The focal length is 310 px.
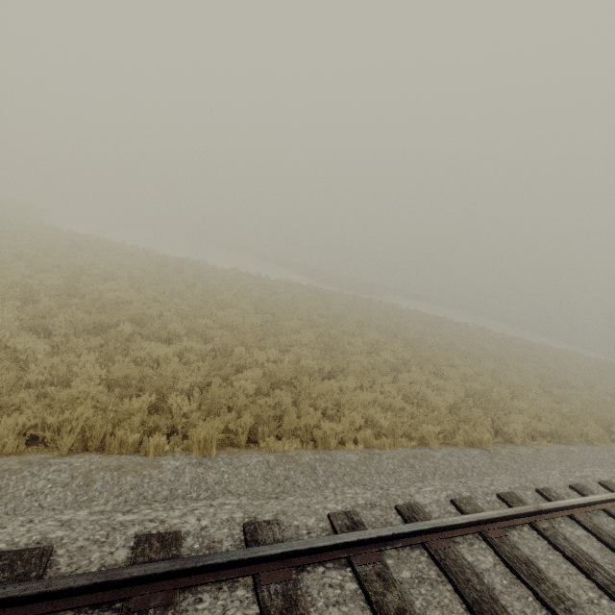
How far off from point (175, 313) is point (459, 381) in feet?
36.2

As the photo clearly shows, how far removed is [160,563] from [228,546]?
744 mm

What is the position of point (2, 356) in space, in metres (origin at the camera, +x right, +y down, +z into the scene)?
(-6.08, 0.99, 6.13)

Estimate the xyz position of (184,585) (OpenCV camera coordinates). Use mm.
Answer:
(-1076, 2444, 2701)

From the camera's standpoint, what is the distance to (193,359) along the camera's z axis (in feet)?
26.6

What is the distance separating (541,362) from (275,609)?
24.9m

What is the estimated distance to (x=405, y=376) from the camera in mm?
10703

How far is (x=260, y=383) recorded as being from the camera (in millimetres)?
7348

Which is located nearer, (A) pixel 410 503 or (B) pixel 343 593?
(B) pixel 343 593

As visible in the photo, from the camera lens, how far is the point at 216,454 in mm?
4824

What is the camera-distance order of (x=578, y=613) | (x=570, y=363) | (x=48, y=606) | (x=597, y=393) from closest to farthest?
(x=48, y=606), (x=578, y=613), (x=597, y=393), (x=570, y=363)

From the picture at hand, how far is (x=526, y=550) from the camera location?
4199 mm

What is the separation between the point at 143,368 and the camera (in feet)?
23.5

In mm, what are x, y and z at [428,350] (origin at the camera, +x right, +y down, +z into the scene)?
(6100, 2163, 15555)

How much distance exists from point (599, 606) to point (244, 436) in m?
5.14

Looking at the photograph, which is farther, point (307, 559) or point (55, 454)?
point (55, 454)

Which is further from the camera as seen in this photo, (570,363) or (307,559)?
(570,363)

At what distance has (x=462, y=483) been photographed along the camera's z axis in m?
5.34

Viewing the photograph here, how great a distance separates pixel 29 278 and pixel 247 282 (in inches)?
492

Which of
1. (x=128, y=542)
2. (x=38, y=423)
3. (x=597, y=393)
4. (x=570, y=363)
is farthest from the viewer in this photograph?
(x=570, y=363)

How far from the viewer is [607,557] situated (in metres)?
4.45

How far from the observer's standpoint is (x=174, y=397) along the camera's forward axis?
5.79m
